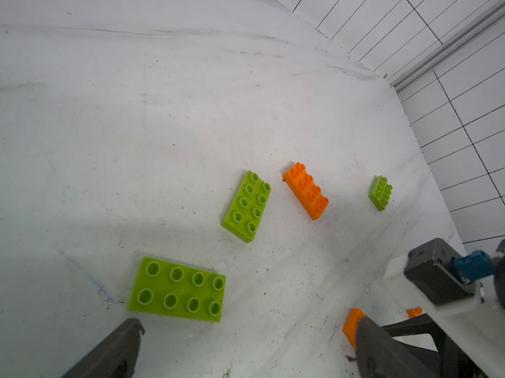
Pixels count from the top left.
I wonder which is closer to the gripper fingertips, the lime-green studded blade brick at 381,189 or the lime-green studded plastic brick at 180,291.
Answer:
The lime-green studded plastic brick
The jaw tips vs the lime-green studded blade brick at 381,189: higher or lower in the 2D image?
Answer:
Lower
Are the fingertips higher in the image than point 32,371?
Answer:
Yes
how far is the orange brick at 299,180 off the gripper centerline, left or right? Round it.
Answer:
Right 7 cm
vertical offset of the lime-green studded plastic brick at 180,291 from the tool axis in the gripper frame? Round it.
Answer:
Down 3 cm
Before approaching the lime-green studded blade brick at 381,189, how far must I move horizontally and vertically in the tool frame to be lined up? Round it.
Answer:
Right 24 cm, down 7 cm
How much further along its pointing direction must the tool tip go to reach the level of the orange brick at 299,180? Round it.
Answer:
About 19 cm
